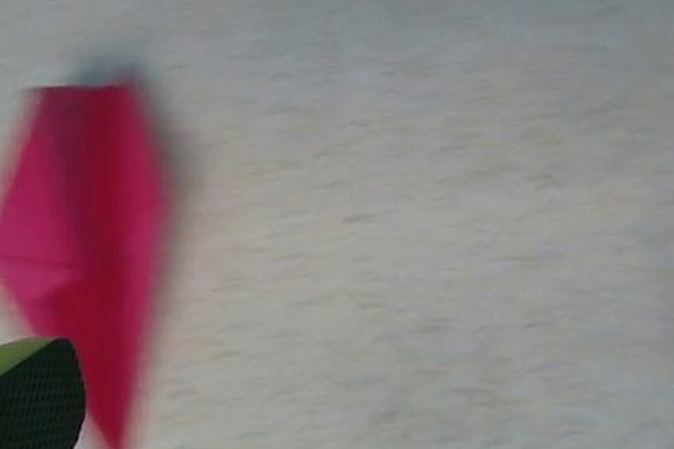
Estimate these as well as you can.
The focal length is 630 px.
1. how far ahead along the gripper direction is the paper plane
189 mm.
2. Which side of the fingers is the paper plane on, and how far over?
Left: 153 mm.
